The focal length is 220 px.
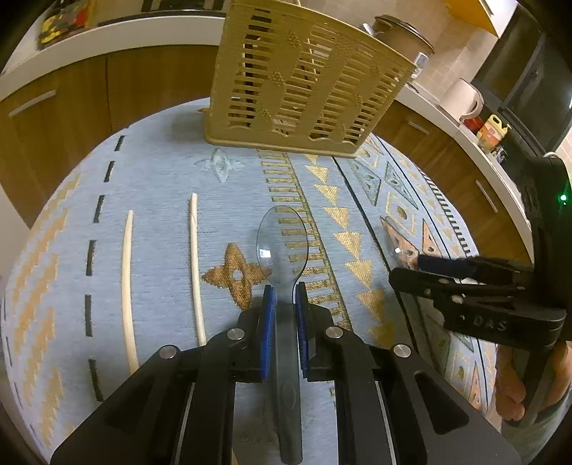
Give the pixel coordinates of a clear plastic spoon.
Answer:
(282, 236)

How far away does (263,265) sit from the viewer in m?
0.145

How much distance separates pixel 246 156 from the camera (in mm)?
195

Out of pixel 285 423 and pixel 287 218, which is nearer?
pixel 285 423

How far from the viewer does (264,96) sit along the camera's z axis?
15.9 cm

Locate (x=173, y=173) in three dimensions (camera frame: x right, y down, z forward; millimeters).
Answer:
(-93, -53, 160)

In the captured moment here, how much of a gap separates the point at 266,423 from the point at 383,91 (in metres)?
0.287

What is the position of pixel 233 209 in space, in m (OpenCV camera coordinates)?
(-0.039, -0.020, 0.160)

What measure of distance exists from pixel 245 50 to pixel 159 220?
0.142 m

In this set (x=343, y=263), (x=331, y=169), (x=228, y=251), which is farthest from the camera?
(x=331, y=169)

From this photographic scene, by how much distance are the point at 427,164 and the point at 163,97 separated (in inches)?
36.94

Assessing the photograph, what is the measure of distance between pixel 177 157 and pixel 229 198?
0.067 metres

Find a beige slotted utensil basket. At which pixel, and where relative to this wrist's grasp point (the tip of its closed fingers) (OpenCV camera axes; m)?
(300, 85), offset (0.013, -0.164, 0.024)

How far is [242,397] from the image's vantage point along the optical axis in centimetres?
9.8

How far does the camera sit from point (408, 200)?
0.827ft

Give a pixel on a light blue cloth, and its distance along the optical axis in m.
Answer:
[161,171], 0.157 m

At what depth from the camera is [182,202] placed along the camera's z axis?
150mm

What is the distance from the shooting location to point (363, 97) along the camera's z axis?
175 mm

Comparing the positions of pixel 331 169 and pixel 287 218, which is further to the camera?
pixel 331 169

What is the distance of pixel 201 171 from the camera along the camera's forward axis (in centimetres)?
17.0

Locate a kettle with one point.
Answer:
[464,100]
